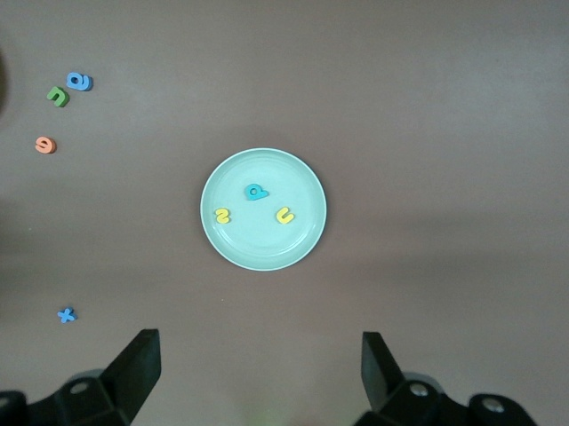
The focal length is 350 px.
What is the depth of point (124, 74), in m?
0.53
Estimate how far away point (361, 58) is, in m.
0.52
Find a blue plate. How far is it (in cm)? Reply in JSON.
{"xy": [263, 200], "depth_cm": 56.2}
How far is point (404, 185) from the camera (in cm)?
56.1
